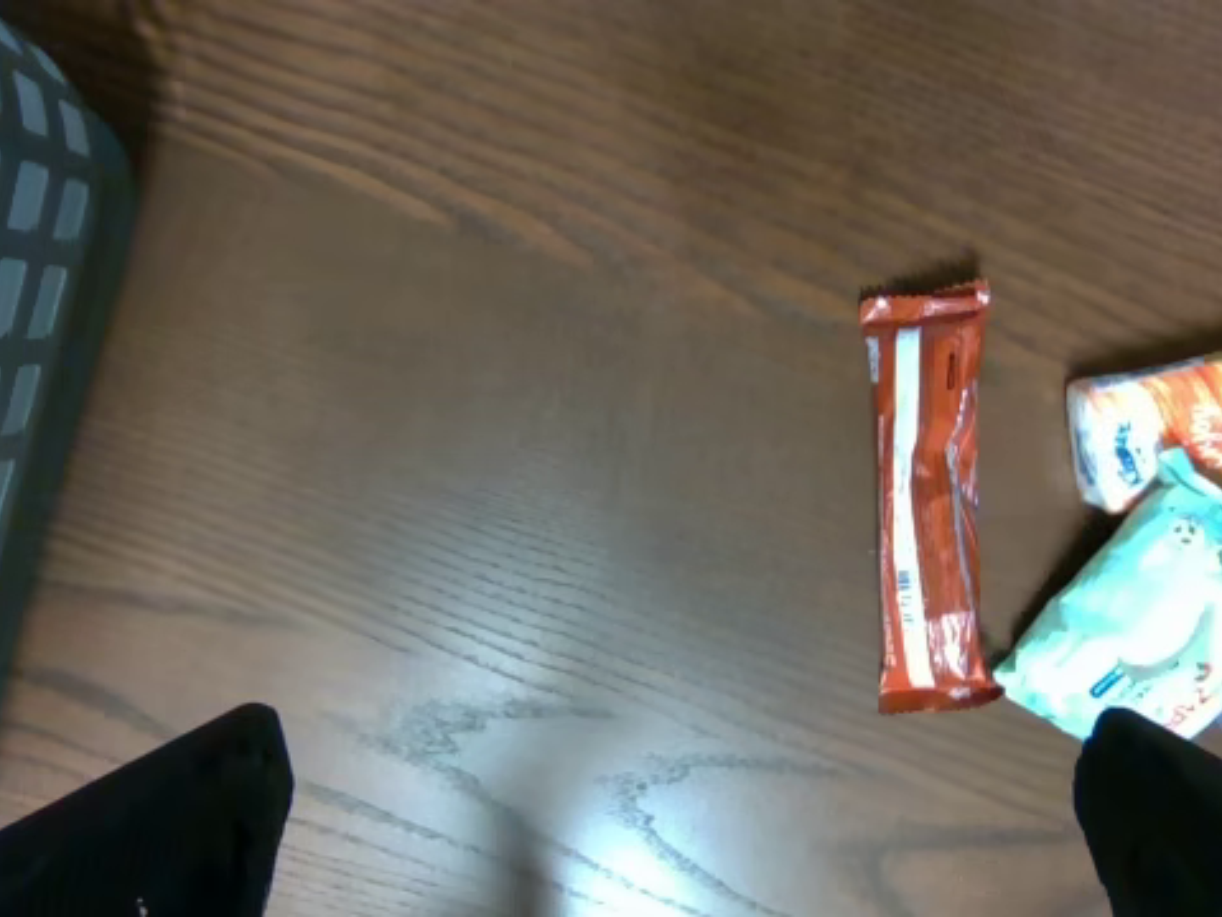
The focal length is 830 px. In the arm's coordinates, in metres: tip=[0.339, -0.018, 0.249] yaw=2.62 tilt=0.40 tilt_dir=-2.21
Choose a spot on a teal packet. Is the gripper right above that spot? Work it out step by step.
Teal packet: at (1141, 640)
Spot straight below the gripper: (645, 501)
Gap right in the picture ≈ 0.197 m
Gap up in the picture ≈ -0.050 m
Picture right, in the arm's axes = (cos(yaw), sin(yaw)) = (cos(2.62), sin(2.62)) = (-0.867, 0.498)
Picture up, in the arm's axes = (-sin(yaw), cos(yaw)) = (-0.498, -0.867)
Move = gap right · picture right + gap up · picture up = 0.197 · (-0.867, 0.498) + (-0.050) · (-0.498, -0.867) = (-0.146, 0.141) m
Target = tip + move = (0.339, -0.018) + (-0.146, 0.141) = (0.193, 0.123) m
Distance to move = √((-0.146)² + 0.141²) = 0.203 m
Lined up (within 0.02 m)? 0.203 ≥ 0.02, so no
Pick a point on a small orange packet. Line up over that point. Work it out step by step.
Small orange packet: at (1197, 403)
Spot straight below the gripper: (645, 501)
Gap right in the picture ≈ 0.218 m
Gap up in the picture ≈ 0.044 m
Picture right, in the arm's axes = (cos(yaw), sin(yaw)) = (cos(2.62), sin(2.62)) = (-0.867, 0.498)
Picture up, in the arm's axes = (-sin(yaw), cos(yaw)) = (-0.498, -0.867)
Move = gap right · picture right + gap up · picture up = 0.218 · (-0.867, 0.498) + 0.044 · (-0.498, -0.867) = (-0.211, 0.070) m
Target = tip + move = (0.339, -0.018) + (-0.211, 0.070) = (0.128, 0.052) m
Distance to move = √((-0.211)² + 0.070²) = 0.222 m
Lined up to begin with (within 0.02 m)? 0.222 ≥ 0.02, so no
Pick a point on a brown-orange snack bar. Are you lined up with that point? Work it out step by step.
Brown-orange snack bar: at (925, 329)
Spot straight below the gripper: (645, 501)
Gap right in the picture ≈ 0.113 m
Gap up in the picture ≈ 0.073 m
Picture right, in the arm's axes = (cos(yaw), sin(yaw)) = (cos(2.62), sin(2.62)) = (-0.867, 0.498)
Picture up, in the arm's axes = (-sin(yaw), cos(yaw)) = (-0.498, -0.867)
Move = gap right · picture right + gap up · picture up = 0.113 · (-0.867, 0.498) + 0.073 · (-0.498, -0.867) = (-0.134, -0.007) m
Target = tip + move = (0.339, -0.018) + (-0.134, -0.007) = (0.205, -0.025) m
Distance to move = √((-0.134)² + (-0.007)²) = 0.134 m
Lined up (within 0.02 m)? 0.134 ≥ 0.02, so no
